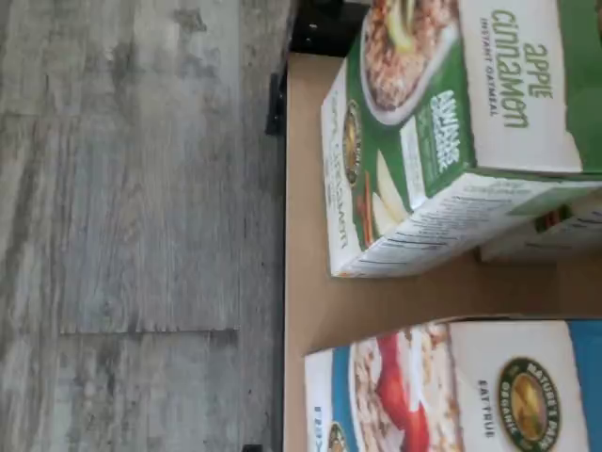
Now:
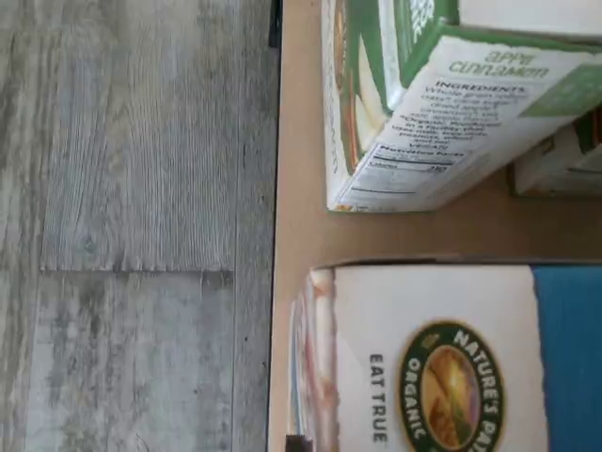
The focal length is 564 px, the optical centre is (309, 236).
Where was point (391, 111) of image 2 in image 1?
[413, 211]
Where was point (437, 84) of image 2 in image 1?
[453, 197]
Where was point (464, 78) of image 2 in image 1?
[472, 195]
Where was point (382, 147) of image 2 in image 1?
[397, 233]
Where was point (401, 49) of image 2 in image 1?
[426, 172]
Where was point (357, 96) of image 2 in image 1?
[375, 193]
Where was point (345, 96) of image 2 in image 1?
[359, 190]
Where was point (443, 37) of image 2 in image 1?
[465, 173]
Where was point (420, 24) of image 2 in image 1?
[446, 162]
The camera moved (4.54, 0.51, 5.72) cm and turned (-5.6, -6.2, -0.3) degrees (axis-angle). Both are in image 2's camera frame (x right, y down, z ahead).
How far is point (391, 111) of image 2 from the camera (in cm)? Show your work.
Same point in image 1: (413, 211)
Lens distortion: small
With the camera's turn undone = (413, 211) rotated by (5.6, 6.2, 0.3) degrees = (479, 155)
Shift in x = 479 - 391 = 88 px
Pixels from centre = 479 - 309 = 170 px
Depth = (focal length * move right - pixels from centre * move ahead) / shift = (564 * 4.54 - 170 * 5.72) / 88 = (2560.56 - 972.4) / 88 = 1588.16 / 88 = 18.0 cm
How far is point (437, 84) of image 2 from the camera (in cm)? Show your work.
Same point in image 1: (453, 197)
Lens distortion: small
With the camera's turn undone = (453, 197) rotated by (5.6, 6.2, 0.3) degrees = (523, 140)
Shift in x = 523 - 437 = 86 px
Pixels from centre = 523 - 309 = 214 px
Depth = (focal length * move right - pixels from centre * move ahead) / shift = (564 * 4.54 - 214 * 5.72) / 86 = (2560.56 - 1224.08) / 86 = 1336.48 / 86 = 15.5 cm
